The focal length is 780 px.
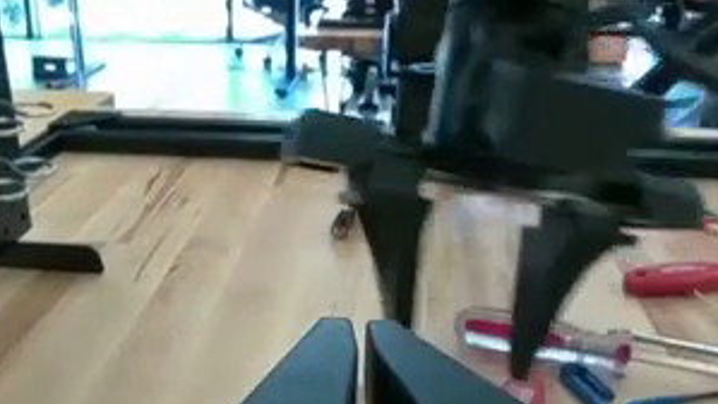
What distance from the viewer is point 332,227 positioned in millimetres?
638

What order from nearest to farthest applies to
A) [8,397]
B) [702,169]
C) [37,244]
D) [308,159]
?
[308,159], [8,397], [37,244], [702,169]

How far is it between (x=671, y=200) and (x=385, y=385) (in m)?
0.298

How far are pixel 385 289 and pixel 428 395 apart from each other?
10.58 inches

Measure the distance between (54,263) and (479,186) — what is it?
34.5cm

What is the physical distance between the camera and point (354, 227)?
0.655 metres

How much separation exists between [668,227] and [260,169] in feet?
1.626

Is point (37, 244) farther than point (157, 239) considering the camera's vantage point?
No

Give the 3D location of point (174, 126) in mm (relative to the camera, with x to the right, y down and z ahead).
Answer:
(-208, -85, 860)

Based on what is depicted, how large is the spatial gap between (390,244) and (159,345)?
0.199 meters

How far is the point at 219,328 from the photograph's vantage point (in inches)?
19.24

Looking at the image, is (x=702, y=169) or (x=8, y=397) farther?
(x=702, y=169)

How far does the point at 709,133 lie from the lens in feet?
2.706

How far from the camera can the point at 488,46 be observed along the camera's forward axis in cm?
32.4

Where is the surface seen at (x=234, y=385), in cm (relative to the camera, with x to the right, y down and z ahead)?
(-7.0, 10.3, 42.8)

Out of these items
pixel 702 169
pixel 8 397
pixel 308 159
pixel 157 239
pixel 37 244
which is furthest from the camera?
pixel 702 169

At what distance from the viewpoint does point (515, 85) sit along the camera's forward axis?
293 mm

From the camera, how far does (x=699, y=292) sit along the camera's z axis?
21.99 inches

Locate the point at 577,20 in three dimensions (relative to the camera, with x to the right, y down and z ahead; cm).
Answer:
(8.2, -6.8, 30.4)

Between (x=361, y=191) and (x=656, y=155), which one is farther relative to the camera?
(x=656, y=155)

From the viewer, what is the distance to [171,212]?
2.206ft

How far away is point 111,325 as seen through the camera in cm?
48.5

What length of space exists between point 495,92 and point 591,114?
0.037m
